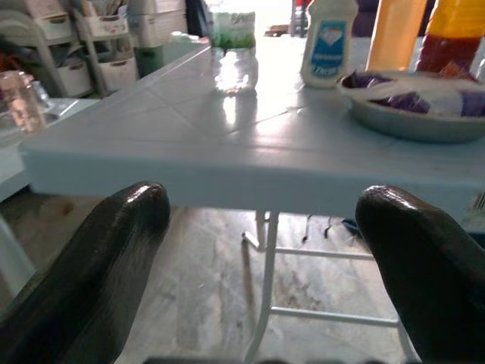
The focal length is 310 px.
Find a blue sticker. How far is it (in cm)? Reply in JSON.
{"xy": [327, 56], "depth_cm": 40.1}
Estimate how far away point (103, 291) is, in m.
0.058
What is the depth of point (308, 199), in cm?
23.5
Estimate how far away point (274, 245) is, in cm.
79.9
